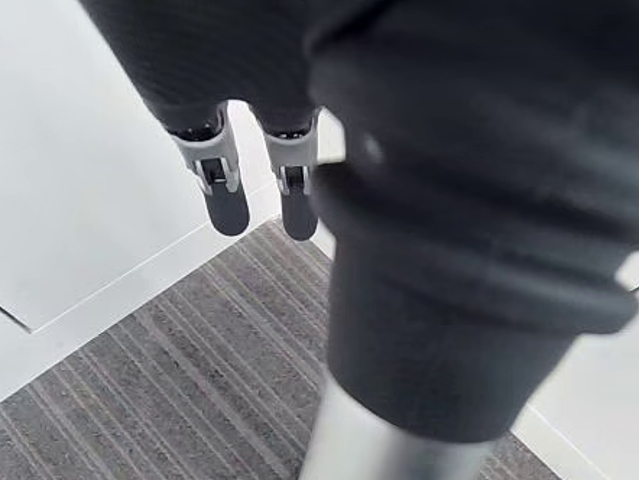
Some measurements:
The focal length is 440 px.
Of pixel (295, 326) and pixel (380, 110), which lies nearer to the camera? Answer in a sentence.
Pretty sure it's pixel (380, 110).
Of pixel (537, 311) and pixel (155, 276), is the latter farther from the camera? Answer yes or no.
Yes.
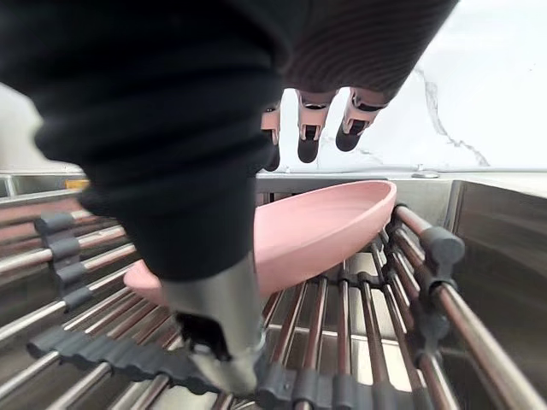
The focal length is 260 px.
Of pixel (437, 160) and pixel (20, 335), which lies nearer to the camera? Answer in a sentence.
Pretty sure it's pixel (20, 335).
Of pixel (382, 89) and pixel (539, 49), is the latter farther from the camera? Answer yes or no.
Yes.
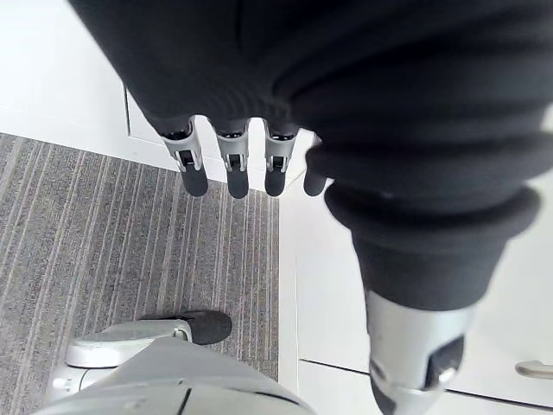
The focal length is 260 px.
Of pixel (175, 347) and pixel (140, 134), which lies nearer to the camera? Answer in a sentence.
Pretty sure it's pixel (175, 347).
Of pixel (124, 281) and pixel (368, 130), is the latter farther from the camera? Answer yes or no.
No.
